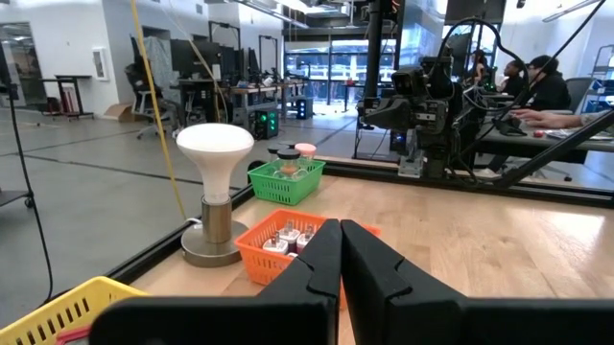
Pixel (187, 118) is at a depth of 425.1 cm.
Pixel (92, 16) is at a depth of 458.6 cm.
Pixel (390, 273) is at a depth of 6.8 cm.
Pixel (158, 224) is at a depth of 218.7 cm.
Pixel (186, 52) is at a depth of 396.9 cm.
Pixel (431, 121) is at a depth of 55.0 cm.
